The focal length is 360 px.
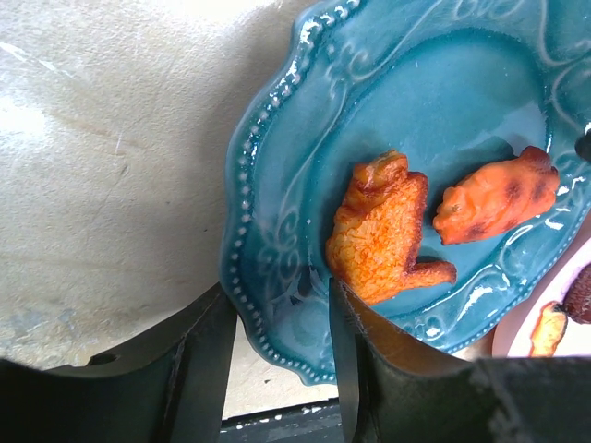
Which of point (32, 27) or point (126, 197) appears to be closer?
point (32, 27)

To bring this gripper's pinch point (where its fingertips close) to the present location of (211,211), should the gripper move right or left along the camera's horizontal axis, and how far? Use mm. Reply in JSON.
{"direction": "left", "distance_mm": 25}

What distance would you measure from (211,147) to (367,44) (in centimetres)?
5.9

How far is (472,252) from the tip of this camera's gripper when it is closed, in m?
0.111

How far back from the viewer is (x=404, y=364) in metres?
0.065

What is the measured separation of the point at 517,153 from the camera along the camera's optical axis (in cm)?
17.0

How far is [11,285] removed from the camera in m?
0.115

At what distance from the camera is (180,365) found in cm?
7.5

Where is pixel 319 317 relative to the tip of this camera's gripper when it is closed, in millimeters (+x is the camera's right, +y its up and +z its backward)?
(16, -16, -7)

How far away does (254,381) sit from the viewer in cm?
18.5

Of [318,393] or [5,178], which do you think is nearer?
[5,178]

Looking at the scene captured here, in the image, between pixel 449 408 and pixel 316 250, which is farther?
pixel 316 250

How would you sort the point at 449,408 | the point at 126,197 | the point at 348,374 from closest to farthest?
the point at 449,408 → the point at 348,374 → the point at 126,197

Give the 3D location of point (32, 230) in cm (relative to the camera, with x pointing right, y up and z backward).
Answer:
(-8.3, -0.2, -11.0)

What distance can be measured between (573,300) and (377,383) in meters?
0.303

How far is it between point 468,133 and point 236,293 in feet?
0.382

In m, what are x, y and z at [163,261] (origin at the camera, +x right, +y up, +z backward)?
(-0.051, -0.014, -0.133)

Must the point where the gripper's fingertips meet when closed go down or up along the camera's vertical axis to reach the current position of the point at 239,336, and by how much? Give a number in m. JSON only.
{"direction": "down", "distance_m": 0.027}

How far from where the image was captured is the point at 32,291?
4.68 inches

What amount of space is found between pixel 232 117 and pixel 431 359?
0.093m

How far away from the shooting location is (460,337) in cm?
20.9

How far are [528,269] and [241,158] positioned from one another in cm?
18.6

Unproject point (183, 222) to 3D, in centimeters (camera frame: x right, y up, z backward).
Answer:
(-4.3, 0.1, -12.9)

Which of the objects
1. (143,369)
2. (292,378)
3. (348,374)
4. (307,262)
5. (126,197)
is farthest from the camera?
(292,378)

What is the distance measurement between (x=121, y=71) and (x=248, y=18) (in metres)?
0.040

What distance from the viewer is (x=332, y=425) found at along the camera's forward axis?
0.229 m

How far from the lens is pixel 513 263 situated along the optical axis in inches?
8.06
